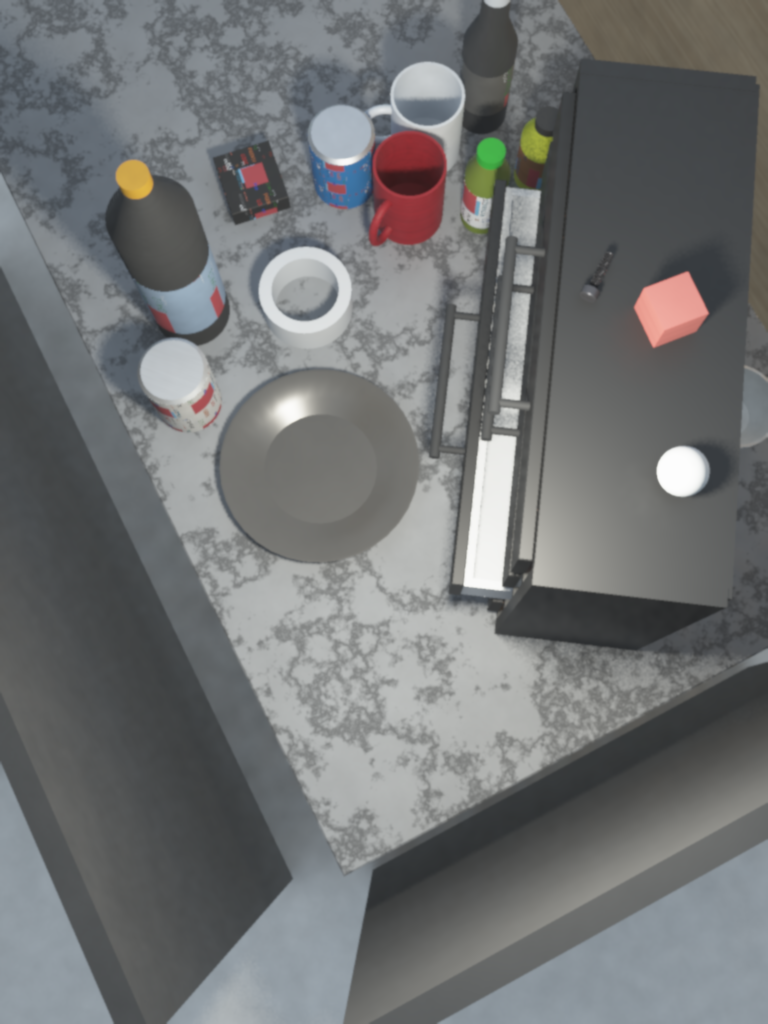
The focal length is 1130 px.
Let me know the depth of the bottle at (534, 149). 1.26 m
What depth does the camera see the ball at (683, 471) at? 0.88 m
Tell me how far into the scene the box at (252, 182) sits, measured from the camera. 1.32 m
The point at (501, 162) and the point at (564, 317): which one is nearer to the camera? the point at (564, 317)
Where along the depth axis is the plate at (319, 465), counting from the camera? 1.27 m
What is the distance between the camera and the point at (407, 741)? 1.21 m
Answer this for the image: the point at (253, 582) closer to the camera than the point at (95, 483)? (Y/N) Y
